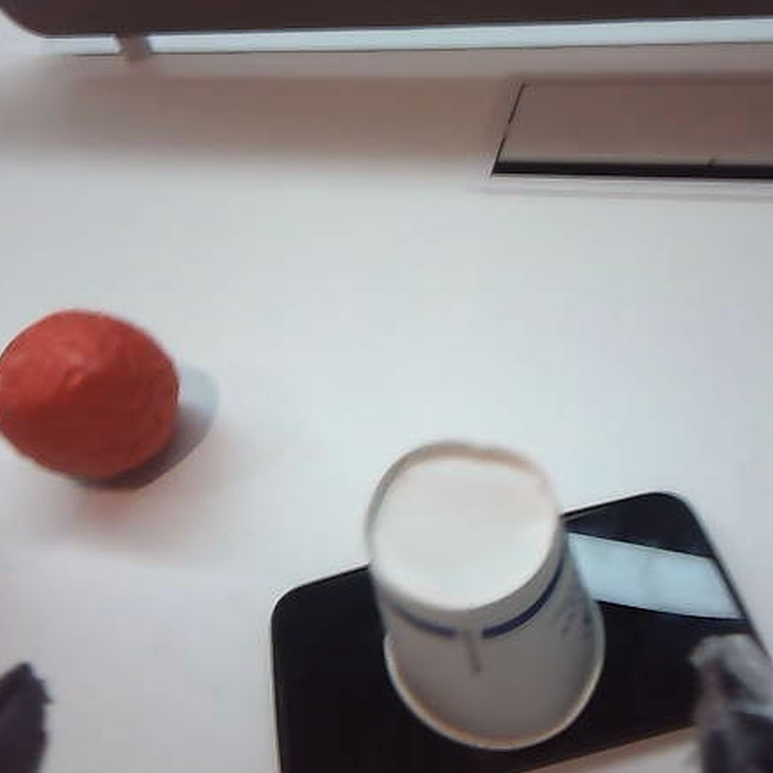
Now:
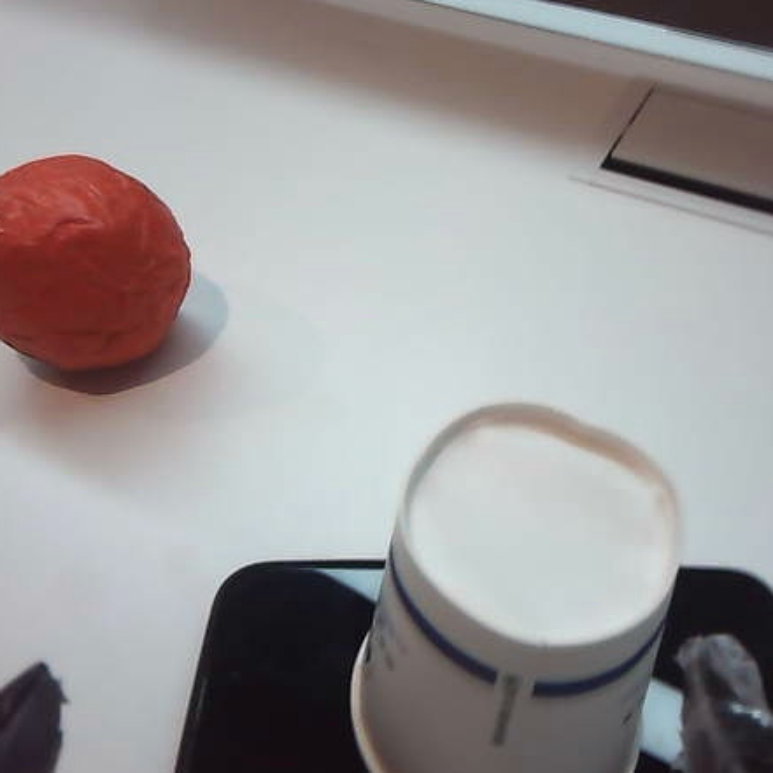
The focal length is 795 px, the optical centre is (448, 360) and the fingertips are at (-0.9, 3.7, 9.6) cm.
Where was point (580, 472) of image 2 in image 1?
[483, 480]
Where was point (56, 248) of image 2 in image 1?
[70, 393]
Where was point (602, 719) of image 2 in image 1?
[542, 638]
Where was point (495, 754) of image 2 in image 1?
[481, 679]
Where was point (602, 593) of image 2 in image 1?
[508, 561]
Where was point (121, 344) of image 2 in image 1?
[142, 448]
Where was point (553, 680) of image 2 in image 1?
[492, 626]
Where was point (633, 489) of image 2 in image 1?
[521, 483]
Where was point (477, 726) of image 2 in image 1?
[460, 665]
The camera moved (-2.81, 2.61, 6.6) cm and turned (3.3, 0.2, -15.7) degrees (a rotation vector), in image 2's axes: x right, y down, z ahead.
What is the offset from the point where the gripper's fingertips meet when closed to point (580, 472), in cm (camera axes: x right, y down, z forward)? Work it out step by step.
Match in image 1: (483, 480)
Lens distortion: small
Corrected for the turn = (483, 480) rotated by (-3.3, -0.2, 15.7) degrees = (440, 531)
Shift in x = 440 − 580 = -140 px
Pixels from centre = 440 − 448 = -8 px
Depth = (focal length × move right − pixels from centre × move ahead) ÷ shift = (795 × (-2.81) − (-8) × 6.6) ÷ (-140) = (-2233.95 − (-52.8)) ÷ (-140) = -2181.15 ÷ (-140) = 15.6 cm
Right of the camera = (x − centre x) × depth ÷ focal length = (580 − 448) × 15.6 ÷ 795 = 2.6 cm
Down from the camera = (y − centre y) × depth ÷ focal length = (472 − 360) × 15.6 ÷ 795 = 2.2 cm
From the fingertips = (right, down, depth) − fingertips = (2.6, 2.2, 15.6) − (-0.9, 3.7, 9.6) = (3.5, -1.5, 6.0) cm
Would the fingertips close on that exact spot? no
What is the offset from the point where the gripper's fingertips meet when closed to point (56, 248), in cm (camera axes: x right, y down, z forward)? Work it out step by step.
Match in image 1: (70, 393)
Lens distortion: small
Corrected for the turn = (70, 393) rotated by (-3.3, -0.2, 15.7) degrees = (65, 334)
Shift in y = 334 − 248 = 86 px
Pixels from centre = 334 − 360 = -26 px
Depth = (focal length × move down − pixels from centre × move ahead) ÷ shift = (795 × 2.61 − (-26) × 6.6) ÷ 86 = (2074.95 − (-171.6)) ÷ 86 = 2246.55 ÷ 86 = 26.1 cm
Right of the camera = (x − centre x) × depth ÷ focal length = (56 − 448) × 26.1 ÷ 795 = -12.9 cm
Down from the camera = (y − centre y) × depth ÷ focal length = (248 − 360) × 26.1 ÷ 795 = -3.7 cm
From the fingertips = (right, down, depth) − fingertips = (-12.9, -3.7, 26.1) − (-0.9, 3.7, 9.6) = (-12.0, -7.4, 16.5) cm
Would the fingertips close on that exact spot? no
